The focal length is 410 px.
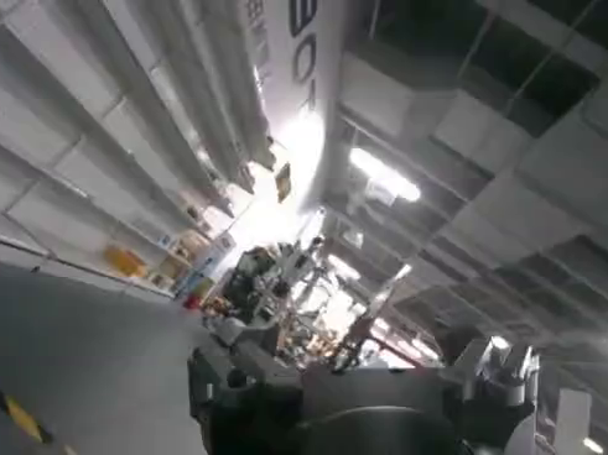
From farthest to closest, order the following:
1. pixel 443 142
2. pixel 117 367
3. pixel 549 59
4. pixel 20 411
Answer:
pixel 443 142, pixel 549 59, pixel 117 367, pixel 20 411

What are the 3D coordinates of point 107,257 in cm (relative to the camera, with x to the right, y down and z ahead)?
(-137.2, 21.4, 293.5)

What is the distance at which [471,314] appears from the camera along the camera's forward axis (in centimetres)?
830.9

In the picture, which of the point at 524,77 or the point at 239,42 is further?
the point at 524,77

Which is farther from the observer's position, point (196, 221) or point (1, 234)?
point (196, 221)

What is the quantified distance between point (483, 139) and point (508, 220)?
1.05 meters

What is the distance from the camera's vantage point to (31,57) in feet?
4.92

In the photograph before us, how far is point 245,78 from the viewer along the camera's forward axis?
2.71m

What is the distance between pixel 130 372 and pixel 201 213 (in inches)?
88.59

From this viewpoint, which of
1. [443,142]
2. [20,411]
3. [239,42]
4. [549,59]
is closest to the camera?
[20,411]

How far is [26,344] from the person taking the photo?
132.6cm

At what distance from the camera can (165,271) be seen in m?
3.91

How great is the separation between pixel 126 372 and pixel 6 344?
0.55 m

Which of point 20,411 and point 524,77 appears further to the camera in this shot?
point 524,77

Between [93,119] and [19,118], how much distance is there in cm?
26.0

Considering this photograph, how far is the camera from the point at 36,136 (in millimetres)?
1836

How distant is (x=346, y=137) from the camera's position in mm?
6572

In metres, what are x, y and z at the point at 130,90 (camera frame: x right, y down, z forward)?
(-0.892, -0.706, 2.167)

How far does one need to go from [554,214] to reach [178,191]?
3.64m

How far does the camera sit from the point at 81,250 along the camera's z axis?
261.2cm

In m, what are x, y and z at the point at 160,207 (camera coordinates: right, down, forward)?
(-1.072, -0.152, 3.132)

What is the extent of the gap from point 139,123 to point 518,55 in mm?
3244

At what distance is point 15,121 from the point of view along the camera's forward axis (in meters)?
1.71
